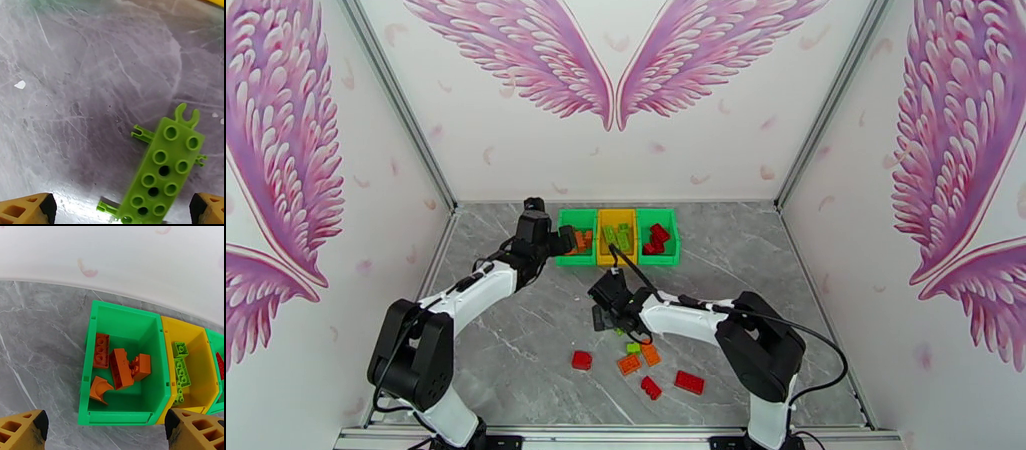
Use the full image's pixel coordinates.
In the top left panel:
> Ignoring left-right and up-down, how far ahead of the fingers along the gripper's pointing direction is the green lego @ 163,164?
Approximately 0.7 inches
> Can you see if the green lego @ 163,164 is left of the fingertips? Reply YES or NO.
NO
